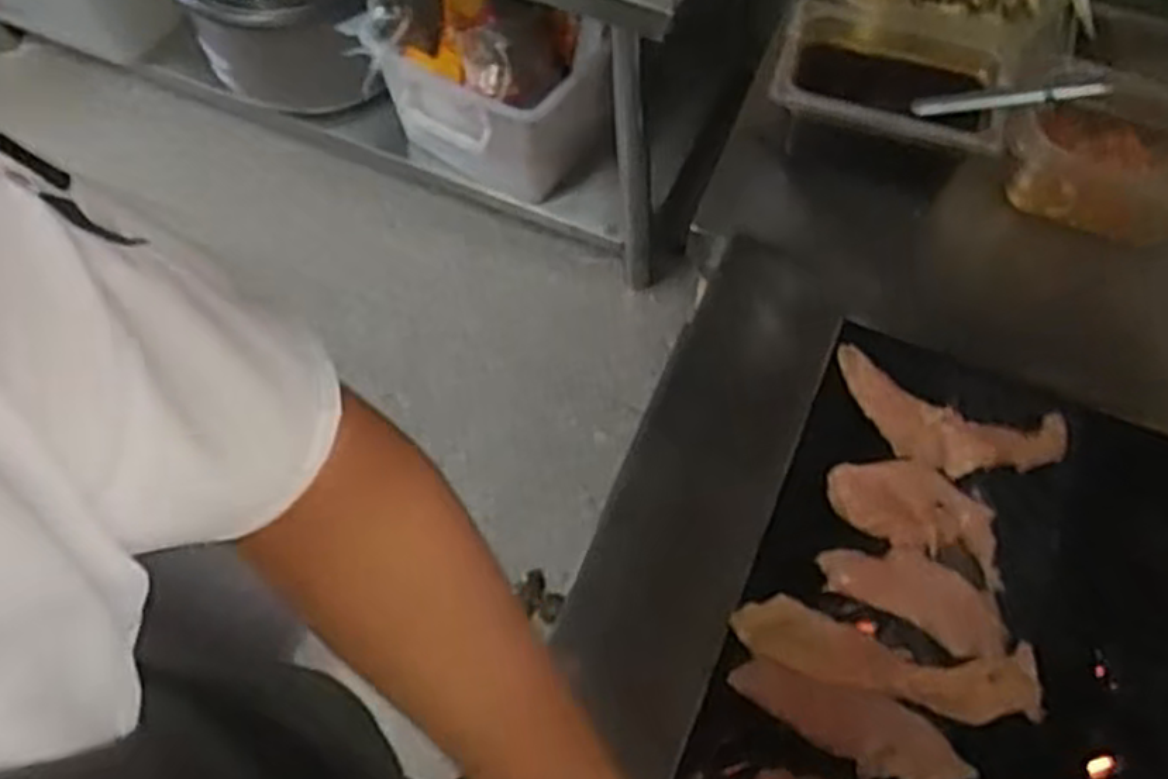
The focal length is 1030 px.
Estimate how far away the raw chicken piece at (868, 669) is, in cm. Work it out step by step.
Endpoints: (733, 631), (1041, 695)
Actual size ~ 19.2 cm
Size in pixels = sqrt((1041 - 733)**2 + (695 - 631)**2) = 315 px
Distance = focal length * actual size / size in pixels = 1030 * 19.2 / 315 = 62.8 cm
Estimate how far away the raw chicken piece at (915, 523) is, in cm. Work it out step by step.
Endpoints: (829, 472), (996, 546)
Actual size ~ 12.0 cm
Size in pixels = sqrt((996 - 829)**2 + (546 - 472)**2) = 183 px
Distance = focal length * actual size / size in pixels = 1030 * 12.0 / 183 = 67.5 cm
